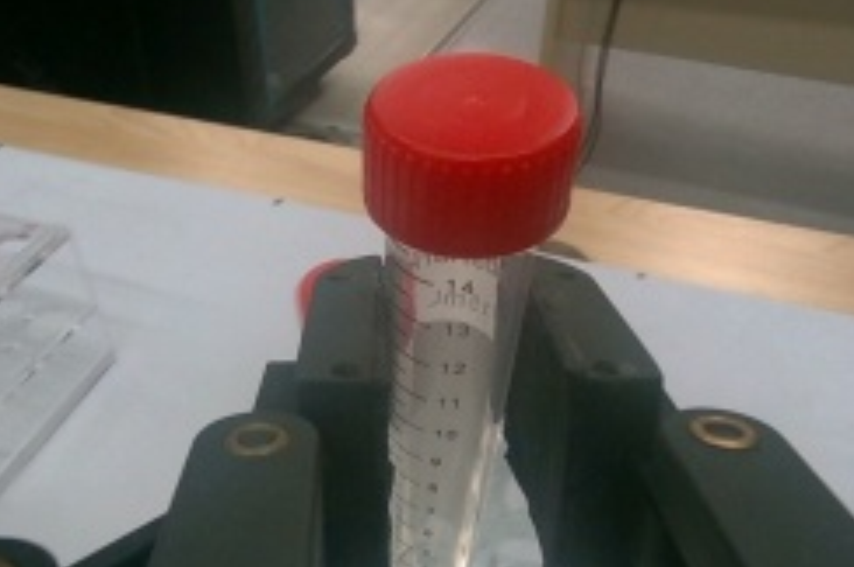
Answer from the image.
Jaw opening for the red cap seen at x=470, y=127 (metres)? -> 0.017
